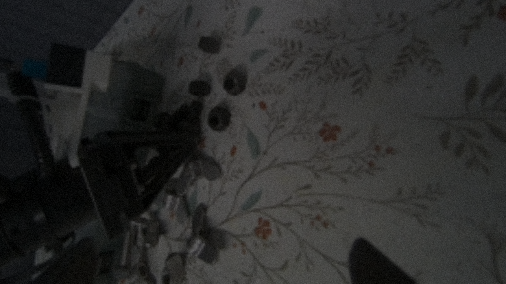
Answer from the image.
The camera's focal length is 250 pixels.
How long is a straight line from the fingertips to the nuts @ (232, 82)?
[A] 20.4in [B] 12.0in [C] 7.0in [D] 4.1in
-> C
